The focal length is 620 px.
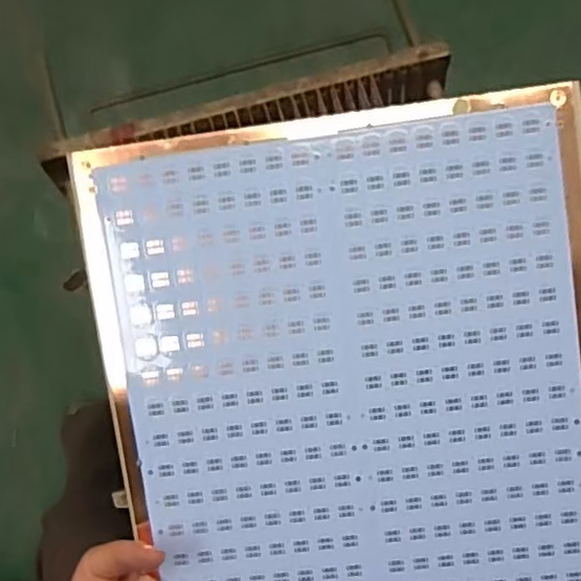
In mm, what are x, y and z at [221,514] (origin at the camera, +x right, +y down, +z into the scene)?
(-32, 110, 289)

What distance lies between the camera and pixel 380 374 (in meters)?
0.284

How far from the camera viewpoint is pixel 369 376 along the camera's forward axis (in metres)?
0.285

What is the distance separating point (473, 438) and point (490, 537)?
0.048 m

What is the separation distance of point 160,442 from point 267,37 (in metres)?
1.054

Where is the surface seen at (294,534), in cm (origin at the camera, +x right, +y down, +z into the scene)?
(0.2, 11.9, 28.4)

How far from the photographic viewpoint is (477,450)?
274 mm

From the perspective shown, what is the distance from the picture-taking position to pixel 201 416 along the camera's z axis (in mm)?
294

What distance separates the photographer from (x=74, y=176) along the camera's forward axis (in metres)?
0.309

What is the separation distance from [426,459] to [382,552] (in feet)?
0.163

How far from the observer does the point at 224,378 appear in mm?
296

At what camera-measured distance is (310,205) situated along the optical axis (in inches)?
11.62

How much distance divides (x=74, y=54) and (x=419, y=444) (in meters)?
1.236

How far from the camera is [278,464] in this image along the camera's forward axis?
0.288 metres

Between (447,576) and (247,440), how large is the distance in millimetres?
115

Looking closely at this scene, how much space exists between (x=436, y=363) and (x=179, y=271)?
4.98 inches

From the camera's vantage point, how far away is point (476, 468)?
274 millimetres

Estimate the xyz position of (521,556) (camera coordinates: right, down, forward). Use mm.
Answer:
(109, 127, 267)
